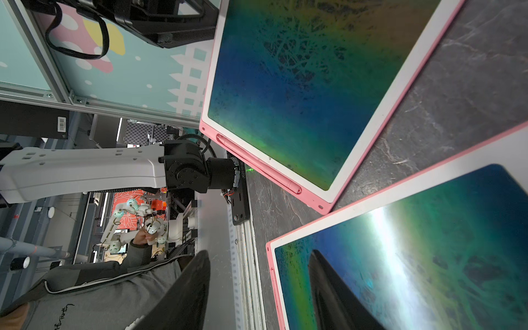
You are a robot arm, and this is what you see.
Along the approach axis, how far is the tablet at (316,66) ahead of the jaws? Roughly is fine. Spell it out.
Answer: twelve centimetres
In the camera's picture, would you move the gripper up or down to point at the tablet at (316,66)?
Answer: up
Is the tablet at (316,66) located on the left relative to the gripper in this image? Return a boolean.
Answer: false
